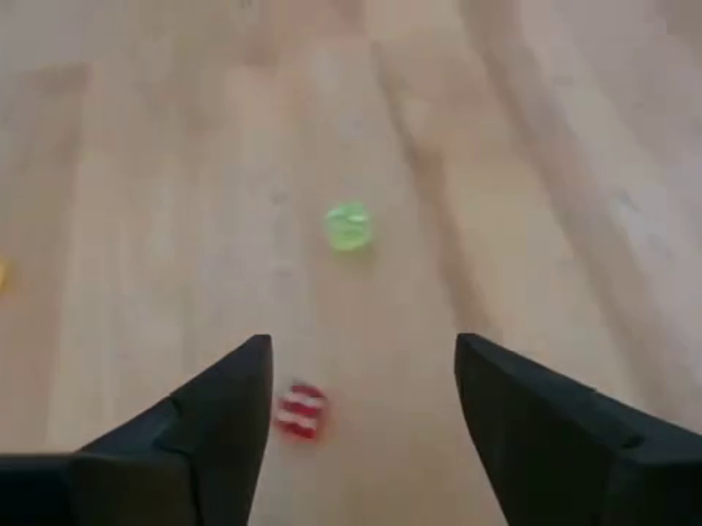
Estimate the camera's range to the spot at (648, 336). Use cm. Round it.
around 16 centimeters

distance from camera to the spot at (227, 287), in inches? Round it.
around 7 inches

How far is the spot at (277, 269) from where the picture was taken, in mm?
around 172 millimeters

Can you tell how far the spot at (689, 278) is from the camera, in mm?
around 170 millimeters

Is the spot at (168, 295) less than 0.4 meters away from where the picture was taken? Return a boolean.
true

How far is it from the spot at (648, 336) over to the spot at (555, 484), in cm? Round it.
around 11 centimeters

